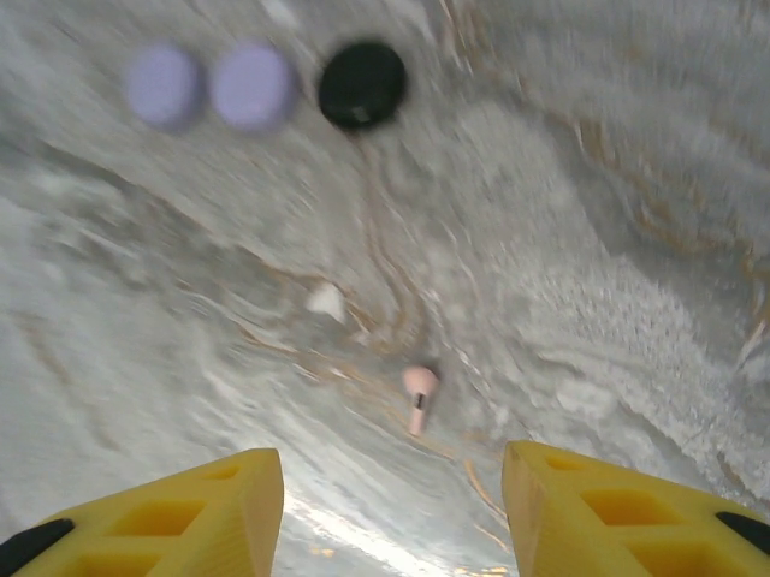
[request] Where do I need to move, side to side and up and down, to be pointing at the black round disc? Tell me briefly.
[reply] 12 millimeters left and 63 millimeters up to line up with the black round disc.
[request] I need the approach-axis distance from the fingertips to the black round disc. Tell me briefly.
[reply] The black round disc is 188 millimeters ahead.
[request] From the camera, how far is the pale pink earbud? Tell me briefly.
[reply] Somewhere near 221 millimeters.
